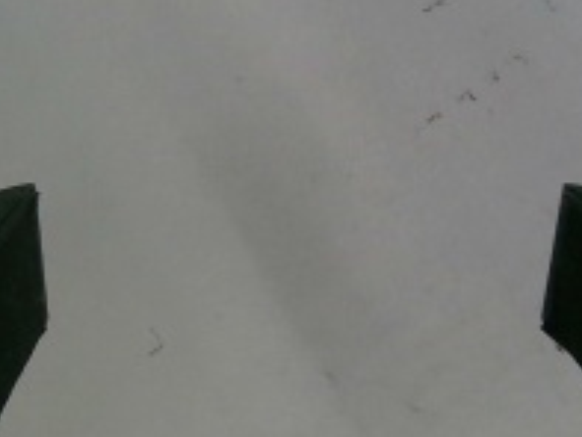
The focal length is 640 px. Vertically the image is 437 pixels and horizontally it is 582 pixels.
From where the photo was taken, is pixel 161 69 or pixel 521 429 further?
pixel 521 429

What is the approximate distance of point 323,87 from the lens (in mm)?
186

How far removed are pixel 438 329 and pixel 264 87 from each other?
9.0cm

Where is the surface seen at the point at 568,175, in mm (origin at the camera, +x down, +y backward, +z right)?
(-13, -196, 81)

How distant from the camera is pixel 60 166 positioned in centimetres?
18.5

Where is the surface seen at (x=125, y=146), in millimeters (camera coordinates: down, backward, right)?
(-21, -186, -49)

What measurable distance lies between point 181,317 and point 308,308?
39 mm

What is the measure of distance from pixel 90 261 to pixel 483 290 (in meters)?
0.119

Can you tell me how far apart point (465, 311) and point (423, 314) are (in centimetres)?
1.2

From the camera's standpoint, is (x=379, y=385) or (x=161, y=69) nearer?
(x=161, y=69)

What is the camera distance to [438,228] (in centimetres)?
19.6

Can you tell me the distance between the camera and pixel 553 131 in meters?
0.193

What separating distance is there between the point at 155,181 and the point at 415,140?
77 millimetres

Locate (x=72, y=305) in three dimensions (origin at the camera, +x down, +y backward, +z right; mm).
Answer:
(27, -193, -67)

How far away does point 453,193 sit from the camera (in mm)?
194

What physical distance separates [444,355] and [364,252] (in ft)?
0.133

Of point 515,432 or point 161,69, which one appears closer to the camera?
point 161,69

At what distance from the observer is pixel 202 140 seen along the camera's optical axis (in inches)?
7.36

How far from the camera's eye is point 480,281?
0.199 meters

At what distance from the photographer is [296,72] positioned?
185mm

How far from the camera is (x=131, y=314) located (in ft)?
0.638
